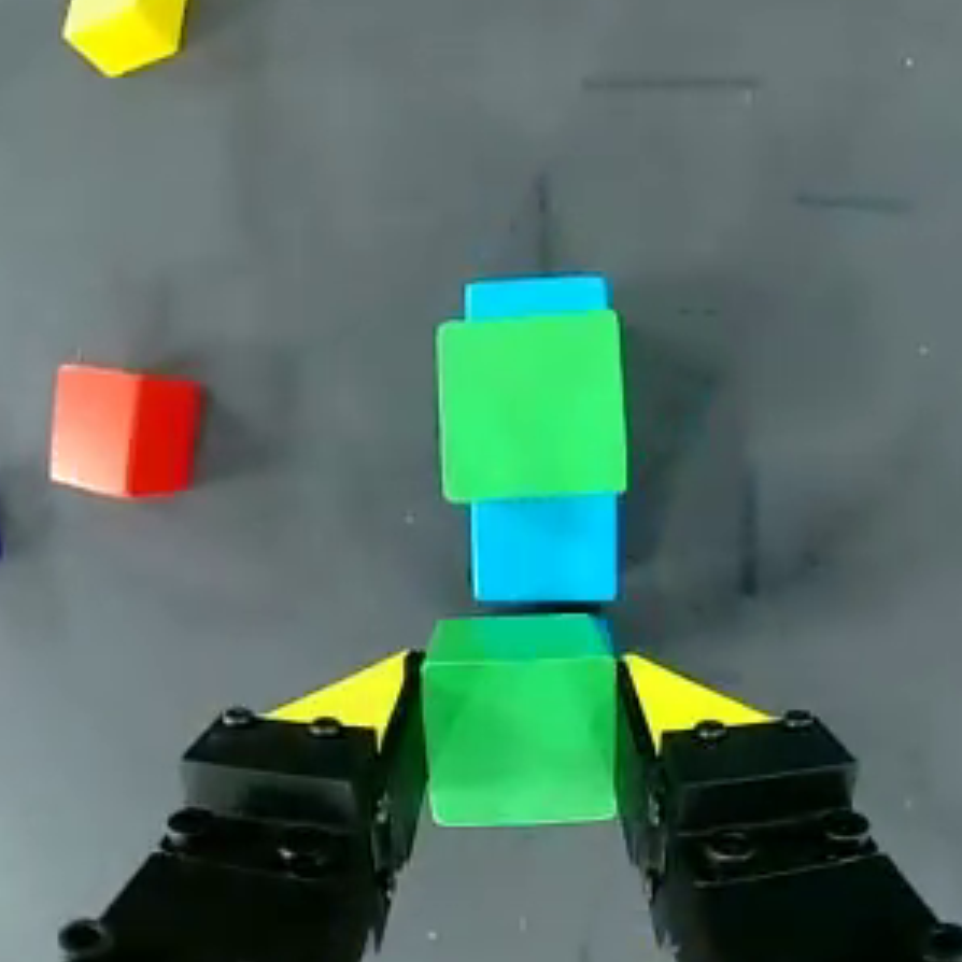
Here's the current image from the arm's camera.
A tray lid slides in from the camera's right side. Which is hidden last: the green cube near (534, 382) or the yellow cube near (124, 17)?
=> the yellow cube
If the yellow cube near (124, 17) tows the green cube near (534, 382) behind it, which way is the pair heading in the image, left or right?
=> left
